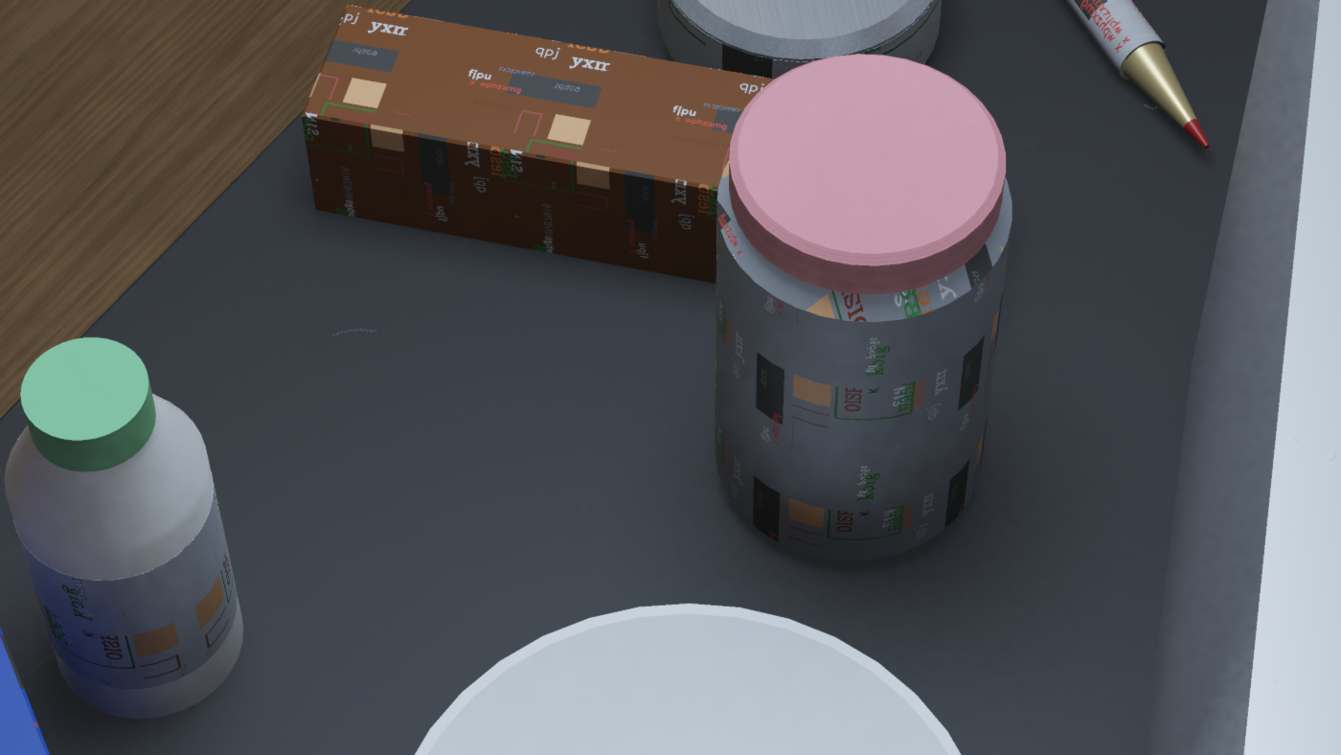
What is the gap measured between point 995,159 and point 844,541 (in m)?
0.125

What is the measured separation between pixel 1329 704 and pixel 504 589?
38.8cm

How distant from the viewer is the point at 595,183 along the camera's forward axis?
2.919ft

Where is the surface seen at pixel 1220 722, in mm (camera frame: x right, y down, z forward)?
(95, 59, 551)

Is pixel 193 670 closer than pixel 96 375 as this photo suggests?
No

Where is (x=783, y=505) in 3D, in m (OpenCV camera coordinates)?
(0.029, 0.033, 0.839)

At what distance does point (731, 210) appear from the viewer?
78.4 cm

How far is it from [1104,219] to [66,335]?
37.01 inches

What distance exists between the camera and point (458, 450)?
2.888ft

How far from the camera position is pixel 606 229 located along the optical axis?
90.5 centimetres

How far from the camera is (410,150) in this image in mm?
898

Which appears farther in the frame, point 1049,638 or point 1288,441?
point 1049,638

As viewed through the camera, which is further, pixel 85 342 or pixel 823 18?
pixel 823 18

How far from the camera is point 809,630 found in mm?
817

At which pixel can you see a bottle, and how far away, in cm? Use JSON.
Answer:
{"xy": [122, 534], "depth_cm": 76.7}

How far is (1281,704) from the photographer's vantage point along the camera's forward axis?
493mm

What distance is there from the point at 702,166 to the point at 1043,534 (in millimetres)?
137

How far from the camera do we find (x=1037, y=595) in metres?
0.851
